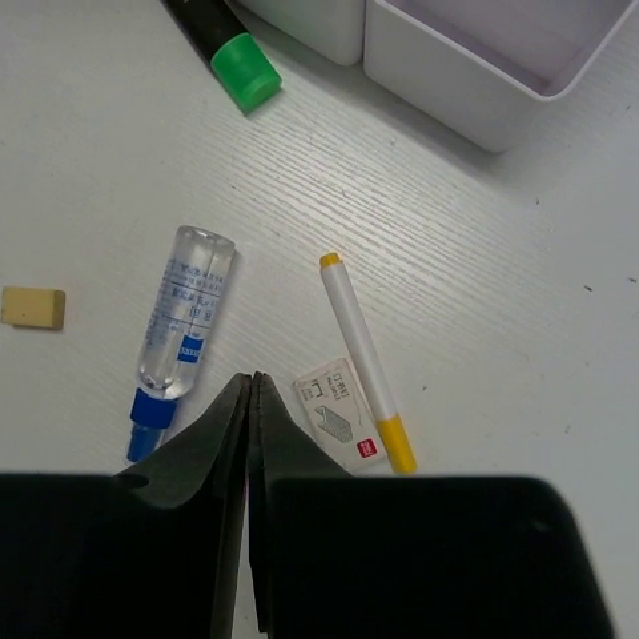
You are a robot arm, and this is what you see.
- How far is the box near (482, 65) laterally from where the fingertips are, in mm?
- From here, 90 millimeters right.
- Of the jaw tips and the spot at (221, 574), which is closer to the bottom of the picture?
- The spot at (221, 574) is closer to the bottom edge than the jaw tips.
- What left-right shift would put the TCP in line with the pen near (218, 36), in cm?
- Should be 2.5 centimeters left.
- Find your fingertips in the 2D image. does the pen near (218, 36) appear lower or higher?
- The pen near (218, 36) is higher in the 2D image.
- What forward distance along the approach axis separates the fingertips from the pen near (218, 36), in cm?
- 21.7 centimeters more.
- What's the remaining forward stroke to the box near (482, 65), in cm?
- About 13.4 centimeters, forward only.
